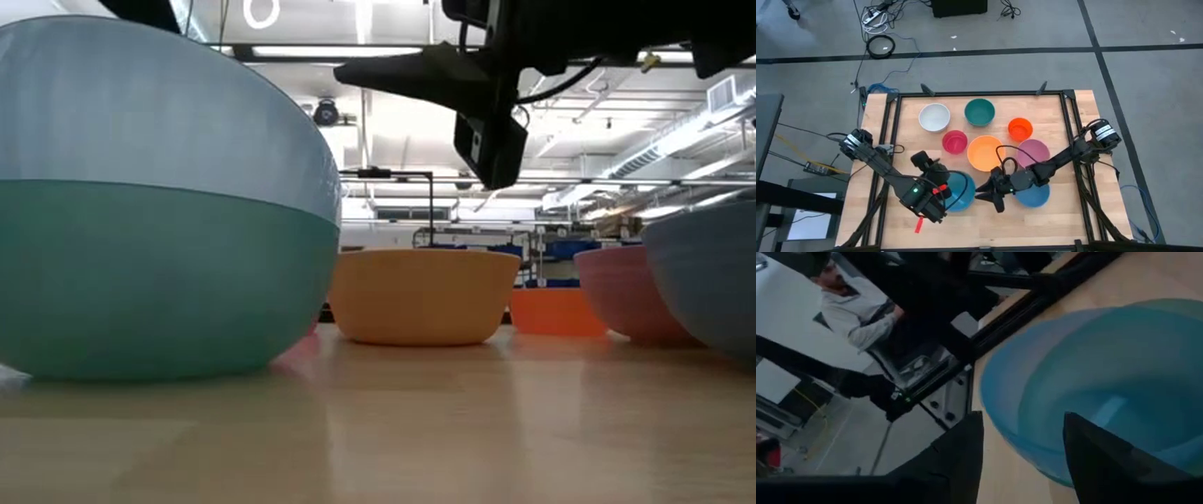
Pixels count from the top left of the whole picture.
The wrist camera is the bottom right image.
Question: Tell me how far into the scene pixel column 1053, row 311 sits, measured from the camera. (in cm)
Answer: 46 cm.

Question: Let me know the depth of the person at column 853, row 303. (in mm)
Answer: 1778 mm.

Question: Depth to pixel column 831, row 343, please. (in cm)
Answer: 388 cm.

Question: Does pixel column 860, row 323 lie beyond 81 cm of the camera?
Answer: Yes.

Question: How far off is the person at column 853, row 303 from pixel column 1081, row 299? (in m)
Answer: 1.71 m.

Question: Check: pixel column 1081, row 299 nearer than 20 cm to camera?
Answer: No.

